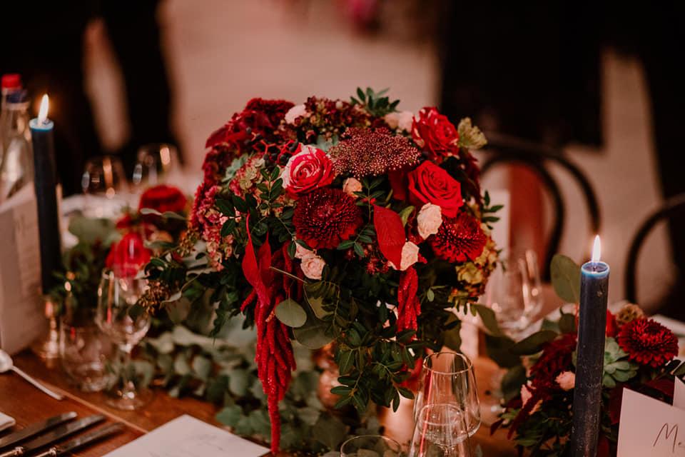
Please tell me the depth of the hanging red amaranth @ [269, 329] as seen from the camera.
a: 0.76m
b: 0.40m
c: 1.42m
c
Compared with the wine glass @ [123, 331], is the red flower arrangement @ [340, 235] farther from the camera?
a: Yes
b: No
b
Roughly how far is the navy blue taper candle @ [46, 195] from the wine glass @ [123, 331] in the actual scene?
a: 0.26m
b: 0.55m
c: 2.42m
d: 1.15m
a
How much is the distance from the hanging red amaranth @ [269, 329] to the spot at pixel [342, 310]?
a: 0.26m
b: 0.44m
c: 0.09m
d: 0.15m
c
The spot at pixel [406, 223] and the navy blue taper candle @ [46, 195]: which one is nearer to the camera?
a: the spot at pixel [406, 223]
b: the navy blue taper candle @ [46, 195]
a
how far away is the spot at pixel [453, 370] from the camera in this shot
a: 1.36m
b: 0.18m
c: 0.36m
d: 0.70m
a
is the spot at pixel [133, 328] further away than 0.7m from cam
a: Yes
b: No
a
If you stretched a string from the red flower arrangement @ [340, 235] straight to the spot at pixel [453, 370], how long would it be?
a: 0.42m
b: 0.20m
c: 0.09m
b
